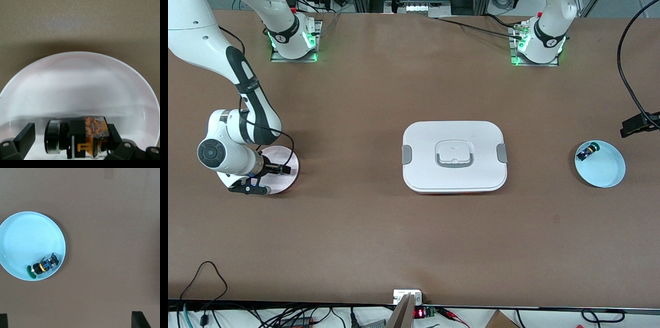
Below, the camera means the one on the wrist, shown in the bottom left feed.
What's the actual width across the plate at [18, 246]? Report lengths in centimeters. 18.7
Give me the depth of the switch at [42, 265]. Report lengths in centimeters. 52.3
